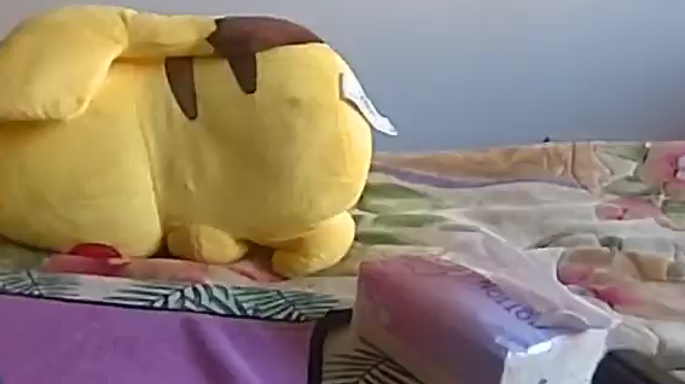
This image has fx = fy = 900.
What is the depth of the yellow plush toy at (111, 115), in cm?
81.2
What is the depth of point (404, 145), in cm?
180.3
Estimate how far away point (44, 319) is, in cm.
60.4
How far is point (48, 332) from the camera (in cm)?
58.2
